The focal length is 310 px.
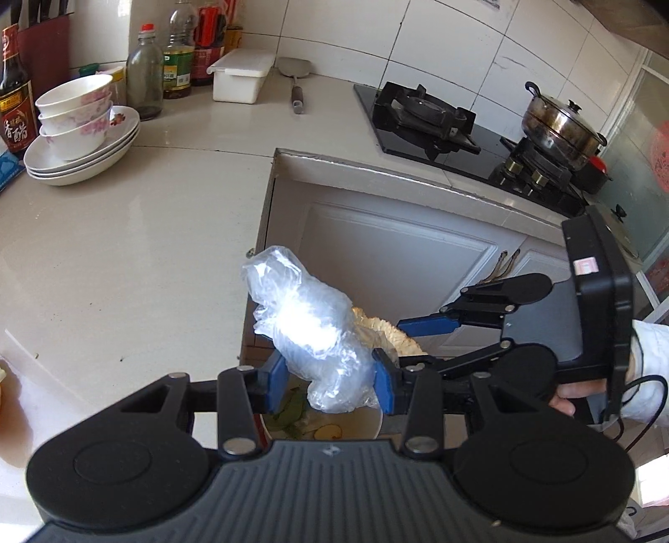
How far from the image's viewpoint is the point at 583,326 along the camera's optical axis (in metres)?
0.124

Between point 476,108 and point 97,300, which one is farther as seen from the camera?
point 476,108

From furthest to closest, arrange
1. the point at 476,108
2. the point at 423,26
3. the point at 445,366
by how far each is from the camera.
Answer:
the point at 476,108
the point at 423,26
the point at 445,366

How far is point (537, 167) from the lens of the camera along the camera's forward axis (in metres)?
0.731

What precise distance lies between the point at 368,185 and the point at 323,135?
119 mm

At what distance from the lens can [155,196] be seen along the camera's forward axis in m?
0.304

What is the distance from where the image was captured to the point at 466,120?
63.9 centimetres

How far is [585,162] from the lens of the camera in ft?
2.141

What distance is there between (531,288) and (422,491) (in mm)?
212

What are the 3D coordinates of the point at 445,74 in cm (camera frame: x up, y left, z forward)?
(65.4, -35.9, 77.9)

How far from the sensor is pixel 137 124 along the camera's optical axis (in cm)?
31.2

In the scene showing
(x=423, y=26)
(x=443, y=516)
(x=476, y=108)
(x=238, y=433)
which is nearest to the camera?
(x=443, y=516)

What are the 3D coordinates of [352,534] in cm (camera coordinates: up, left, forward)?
(-3.9, -0.3, 3.6)

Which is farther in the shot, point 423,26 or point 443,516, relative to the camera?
point 423,26

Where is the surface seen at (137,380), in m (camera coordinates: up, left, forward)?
(-0.071, 0.140, 0.185)

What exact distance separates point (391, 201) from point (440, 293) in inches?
13.54

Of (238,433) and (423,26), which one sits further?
(423,26)

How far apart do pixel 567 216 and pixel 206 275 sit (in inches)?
31.80

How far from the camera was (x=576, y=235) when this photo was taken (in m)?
0.142

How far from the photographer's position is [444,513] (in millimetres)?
39

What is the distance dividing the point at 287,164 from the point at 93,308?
0.342 meters

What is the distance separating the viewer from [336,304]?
13.7cm

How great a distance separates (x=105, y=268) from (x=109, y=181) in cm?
15.0
